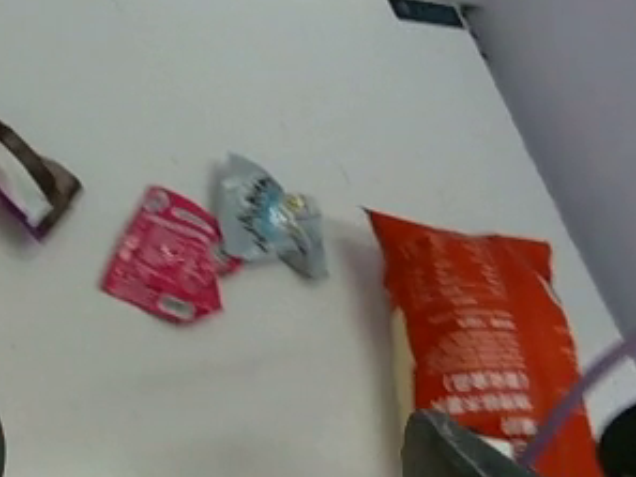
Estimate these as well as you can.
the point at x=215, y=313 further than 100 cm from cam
no
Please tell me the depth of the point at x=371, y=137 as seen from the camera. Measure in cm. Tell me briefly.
Approximately 79.5 cm.
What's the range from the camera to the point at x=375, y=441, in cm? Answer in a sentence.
Its depth is about 62.0 cm.
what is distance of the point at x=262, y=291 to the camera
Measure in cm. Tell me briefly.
About 62.9 cm from the camera.
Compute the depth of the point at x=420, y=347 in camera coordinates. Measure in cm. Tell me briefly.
Depth: 62.1 cm.
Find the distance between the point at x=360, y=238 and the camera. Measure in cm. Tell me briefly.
Roughly 72.0 cm.
